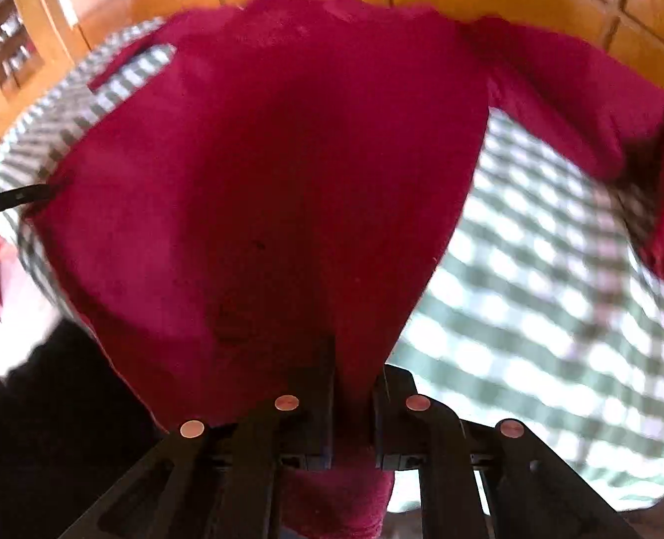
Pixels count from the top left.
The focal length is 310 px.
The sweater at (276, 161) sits 6 inches from the camera.
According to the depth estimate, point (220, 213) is 6 inches from the camera.
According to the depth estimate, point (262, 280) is 5 inches from the camera.
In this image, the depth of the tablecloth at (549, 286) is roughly 6 inches.
